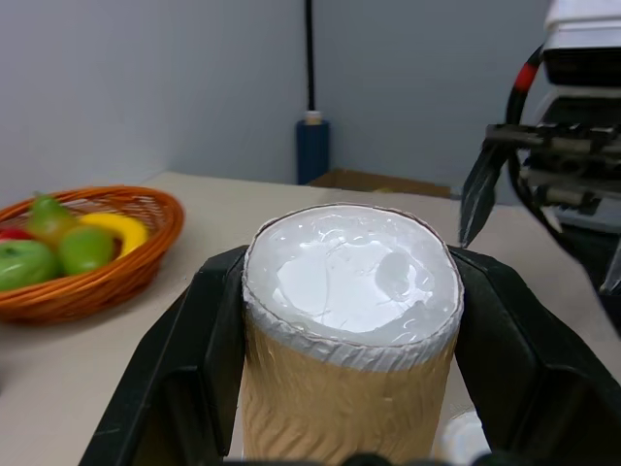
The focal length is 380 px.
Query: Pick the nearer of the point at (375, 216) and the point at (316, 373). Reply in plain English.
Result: Between the point at (375, 216) and the point at (316, 373), the one that comes first in depth is the point at (316, 373).
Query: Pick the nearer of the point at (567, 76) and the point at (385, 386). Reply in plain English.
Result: Between the point at (567, 76) and the point at (385, 386), the one that comes first in depth is the point at (385, 386).
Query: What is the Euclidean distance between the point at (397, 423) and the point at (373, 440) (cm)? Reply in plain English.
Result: Straight-line distance, the point at (397, 423) to the point at (373, 440): 0.6 centimeters.
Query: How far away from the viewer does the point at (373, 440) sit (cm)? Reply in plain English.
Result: The camera is separated from the point at (373, 440) by 7.8 centimeters.
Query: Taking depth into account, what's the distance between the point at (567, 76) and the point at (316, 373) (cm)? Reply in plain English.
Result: The point at (567, 76) and the point at (316, 373) sit about 19.0 centimeters from each other.
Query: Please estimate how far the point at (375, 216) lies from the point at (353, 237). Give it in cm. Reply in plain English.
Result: The distance of the point at (375, 216) from the point at (353, 237) is about 0.9 centimeters.
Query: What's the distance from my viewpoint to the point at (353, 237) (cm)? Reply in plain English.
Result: Along the camera's viewing axis, the point at (353, 237) is 9.3 centimeters out.
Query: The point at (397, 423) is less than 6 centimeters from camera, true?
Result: No
